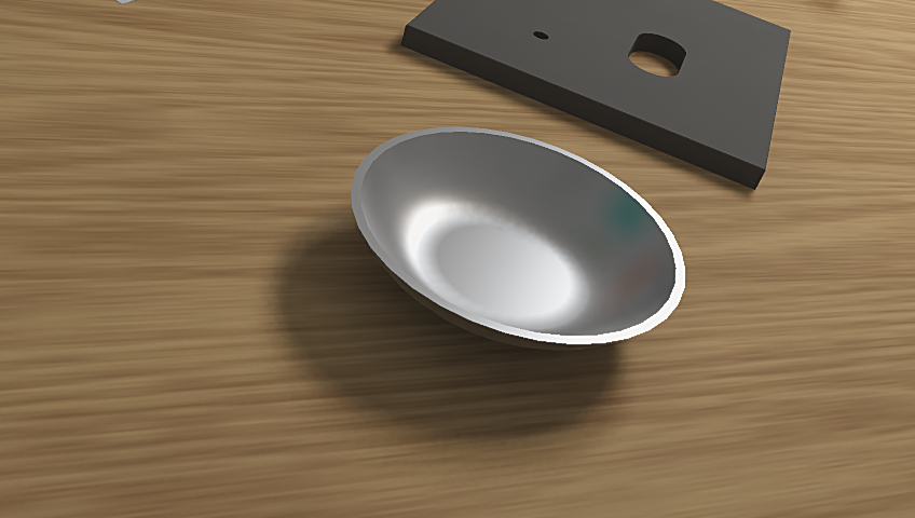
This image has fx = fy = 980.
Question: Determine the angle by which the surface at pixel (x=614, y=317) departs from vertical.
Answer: approx. 52 degrees

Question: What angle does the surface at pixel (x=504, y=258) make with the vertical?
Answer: approx. 90 degrees

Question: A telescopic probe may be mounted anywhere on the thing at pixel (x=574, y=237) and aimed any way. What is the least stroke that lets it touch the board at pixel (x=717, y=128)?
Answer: approx. 7.5 centimeters

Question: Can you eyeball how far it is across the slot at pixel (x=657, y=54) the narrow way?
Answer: approx. 2.5 centimeters

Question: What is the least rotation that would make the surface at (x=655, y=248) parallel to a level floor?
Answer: approx. 56 degrees

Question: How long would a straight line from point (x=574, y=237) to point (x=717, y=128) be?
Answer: approx. 12.3 centimeters

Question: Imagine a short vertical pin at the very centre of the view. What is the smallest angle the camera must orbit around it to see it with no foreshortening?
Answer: approx. 36 degrees

